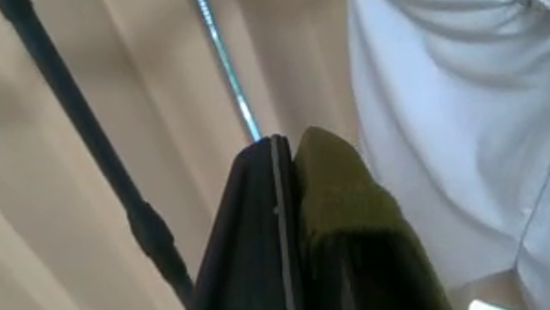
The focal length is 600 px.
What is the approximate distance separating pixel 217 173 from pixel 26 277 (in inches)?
15.25

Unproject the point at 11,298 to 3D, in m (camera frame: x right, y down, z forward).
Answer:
(-0.447, 0.243, 0.976)

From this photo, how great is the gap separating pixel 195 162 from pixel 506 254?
1.366 ft

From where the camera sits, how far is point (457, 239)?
618 millimetres

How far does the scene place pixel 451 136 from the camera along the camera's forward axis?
1.858 feet

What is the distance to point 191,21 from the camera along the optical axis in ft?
2.177

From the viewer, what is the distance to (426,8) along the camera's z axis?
1.571 ft

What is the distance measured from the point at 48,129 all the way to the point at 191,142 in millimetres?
184

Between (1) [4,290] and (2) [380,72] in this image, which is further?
(1) [4,290]

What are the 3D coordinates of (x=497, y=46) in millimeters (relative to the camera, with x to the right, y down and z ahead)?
(172, -84, 476)

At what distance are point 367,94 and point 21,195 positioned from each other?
0.527m

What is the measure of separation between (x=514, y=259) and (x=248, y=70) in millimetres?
355

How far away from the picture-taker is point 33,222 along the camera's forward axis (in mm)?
866

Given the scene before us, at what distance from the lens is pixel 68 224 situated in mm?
878

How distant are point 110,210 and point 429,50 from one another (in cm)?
54.7

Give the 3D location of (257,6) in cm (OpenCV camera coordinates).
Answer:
(-2.1, -16.4, 66.8)

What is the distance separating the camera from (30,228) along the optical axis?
87.1cm

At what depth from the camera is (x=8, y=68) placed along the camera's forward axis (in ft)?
2.252

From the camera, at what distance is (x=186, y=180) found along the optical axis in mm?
843
